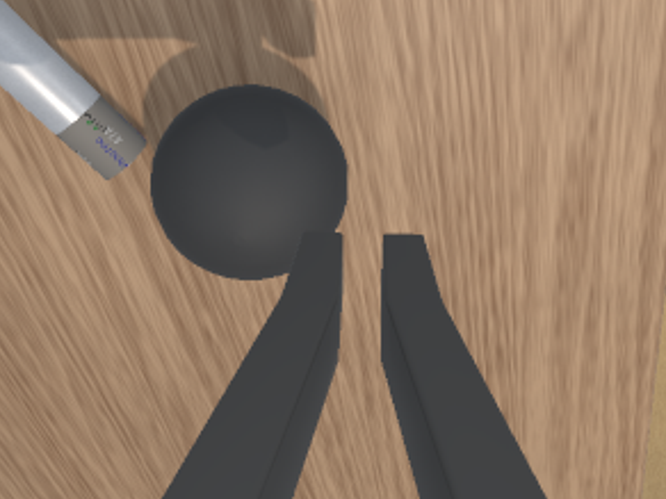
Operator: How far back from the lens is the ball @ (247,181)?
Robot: ~17.9 cm
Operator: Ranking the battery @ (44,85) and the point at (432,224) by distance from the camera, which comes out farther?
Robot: the point at (432,224)
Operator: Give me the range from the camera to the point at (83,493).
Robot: ~38.0 cm
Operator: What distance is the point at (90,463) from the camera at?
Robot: ~36.3 cm
